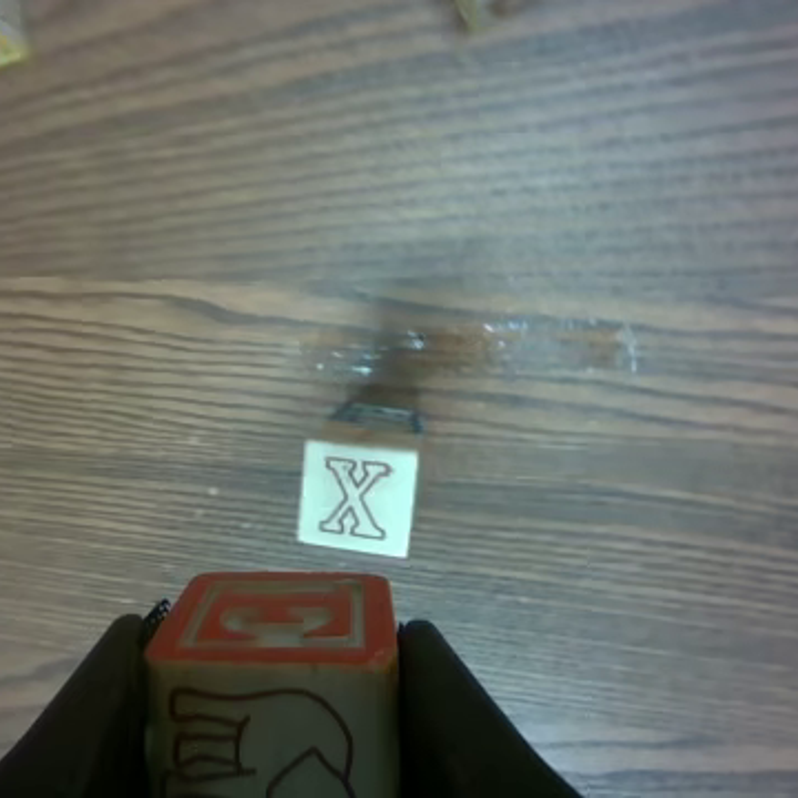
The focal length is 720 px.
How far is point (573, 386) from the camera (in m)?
0.26
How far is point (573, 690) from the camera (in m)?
0.27
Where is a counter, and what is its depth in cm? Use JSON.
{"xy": [703, 555], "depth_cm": 26.0}
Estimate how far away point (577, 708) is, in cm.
27.3
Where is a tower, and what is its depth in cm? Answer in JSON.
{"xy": [357, 497], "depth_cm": 19.1}
